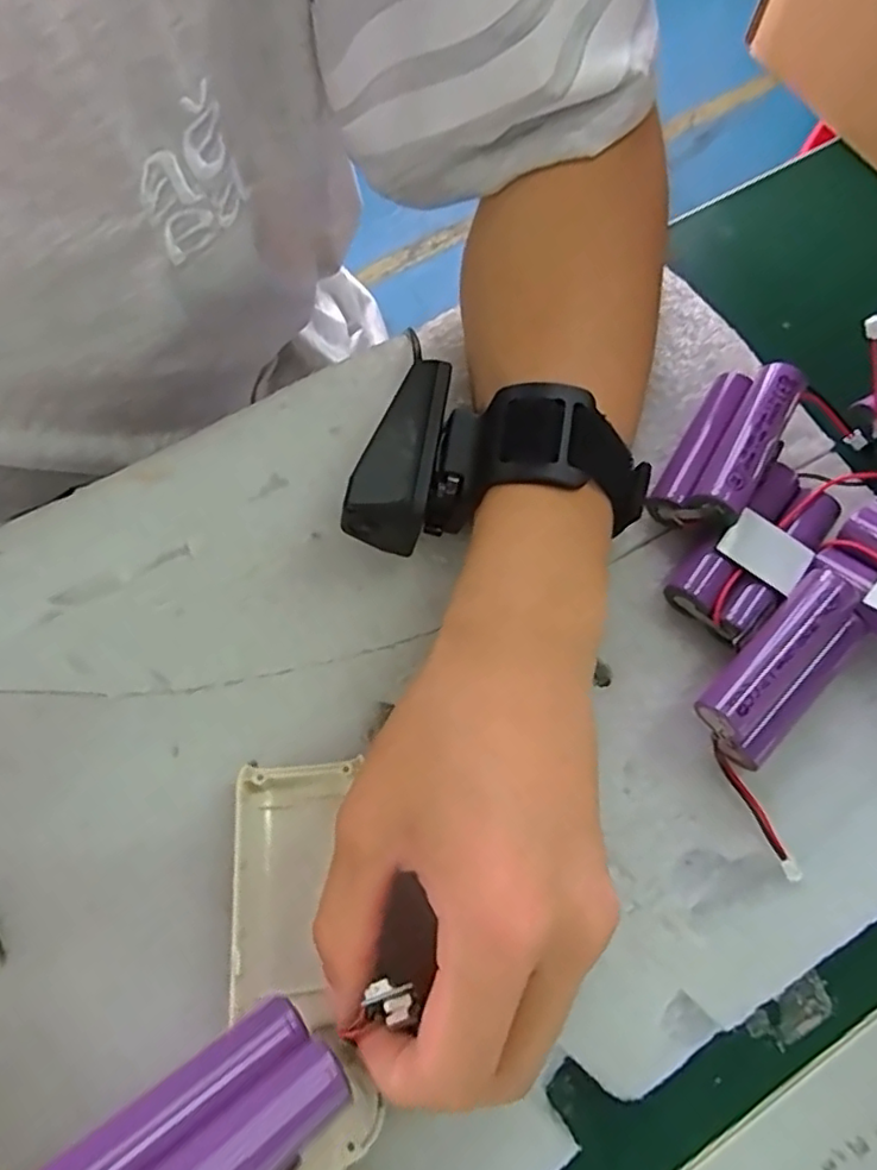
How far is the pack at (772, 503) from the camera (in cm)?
25.3
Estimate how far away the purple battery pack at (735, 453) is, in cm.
25.7
